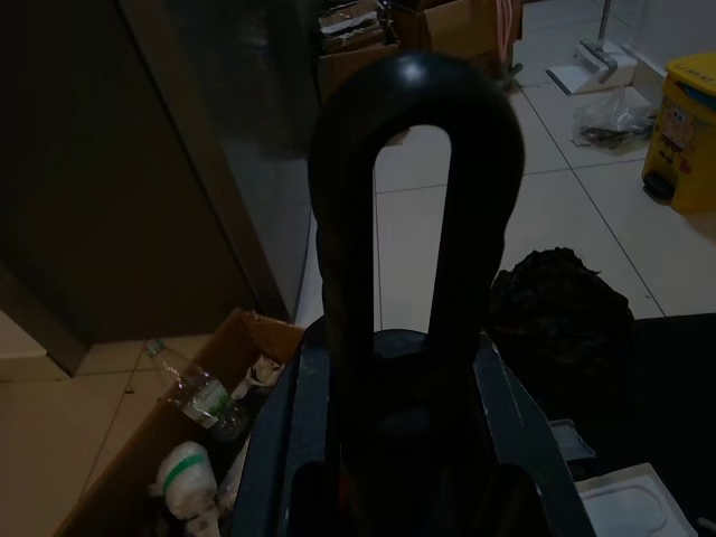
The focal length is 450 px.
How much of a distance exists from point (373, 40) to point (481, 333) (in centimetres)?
126.8

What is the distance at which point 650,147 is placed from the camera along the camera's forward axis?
0.975 m

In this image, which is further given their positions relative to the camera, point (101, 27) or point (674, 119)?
point (674, 119)

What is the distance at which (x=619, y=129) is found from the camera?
3.554 ft

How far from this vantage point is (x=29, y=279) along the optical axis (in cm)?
78.7

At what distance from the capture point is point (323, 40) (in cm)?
117.5

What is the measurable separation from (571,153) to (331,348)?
123.2cm

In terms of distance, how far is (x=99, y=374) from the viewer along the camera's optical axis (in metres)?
0.856

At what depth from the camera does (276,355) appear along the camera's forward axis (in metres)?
0.736

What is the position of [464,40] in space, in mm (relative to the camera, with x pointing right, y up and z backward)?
(300, 650, -1260)

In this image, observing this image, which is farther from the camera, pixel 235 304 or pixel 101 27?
pixel 235 304

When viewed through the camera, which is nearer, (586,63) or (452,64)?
(452,64)

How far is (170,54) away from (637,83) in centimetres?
130.2

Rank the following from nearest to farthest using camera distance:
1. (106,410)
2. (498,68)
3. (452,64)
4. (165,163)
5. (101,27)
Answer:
(452,64) < (101,27) < (165,163) < (106,410) < (498,68)

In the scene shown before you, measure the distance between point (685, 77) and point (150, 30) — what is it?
2.974 ft

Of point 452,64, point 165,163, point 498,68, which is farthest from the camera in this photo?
point 498,68

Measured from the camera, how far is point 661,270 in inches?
32.75

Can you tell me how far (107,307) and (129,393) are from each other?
16.5cm

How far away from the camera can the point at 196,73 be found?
55.1cm

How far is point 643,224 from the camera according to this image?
0.921m

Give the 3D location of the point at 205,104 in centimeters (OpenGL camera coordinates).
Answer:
(-19.7, 21.1, -56.6)

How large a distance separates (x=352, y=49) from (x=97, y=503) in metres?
1.128

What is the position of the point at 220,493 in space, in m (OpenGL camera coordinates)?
(-0.176, -0.286, -0.562)
